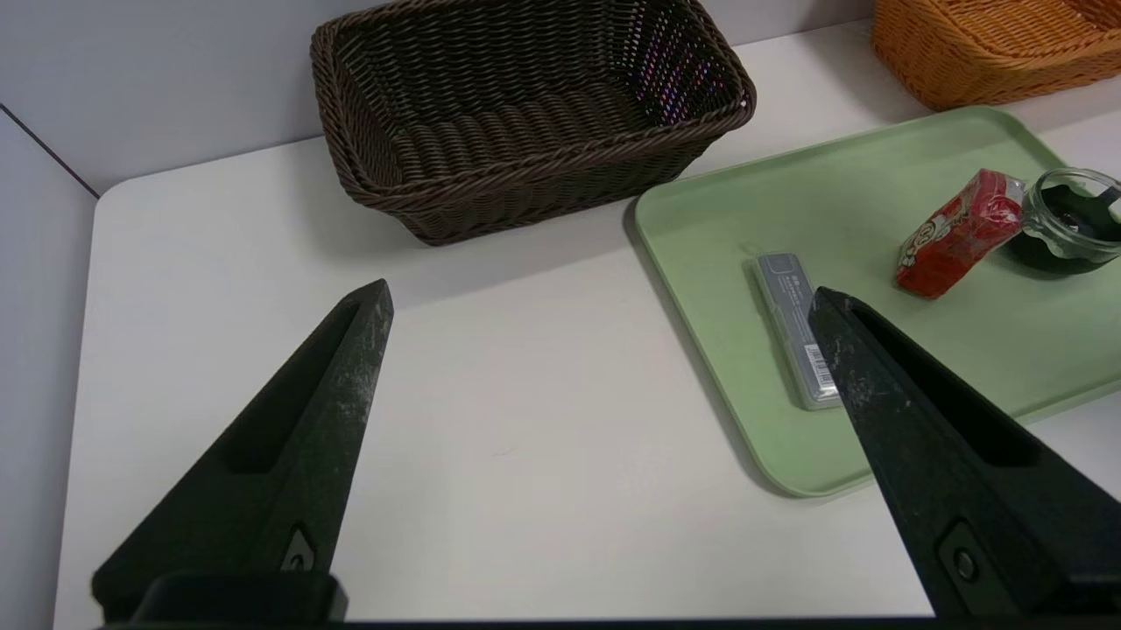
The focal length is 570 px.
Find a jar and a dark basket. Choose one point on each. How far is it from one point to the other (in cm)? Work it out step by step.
Jar: at (1068, 241), depth: about 40.6 cm
Dark basket: at (515, 110), depth: about 52.1 cm
Offset across the image: about 43.3 cm
Depth offset = 52.1 - 40.6 = 11.5 cm
Total distance = sqrt(offset across the image^2 + depth offset^2) = sqrt(43.3^2 + 11.5^2) = 44.8 cm
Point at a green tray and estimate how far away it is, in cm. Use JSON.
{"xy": [827, 202], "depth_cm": 47.6}
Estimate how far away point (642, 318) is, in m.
0.423
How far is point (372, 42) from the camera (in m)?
0.452
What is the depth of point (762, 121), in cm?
53.5
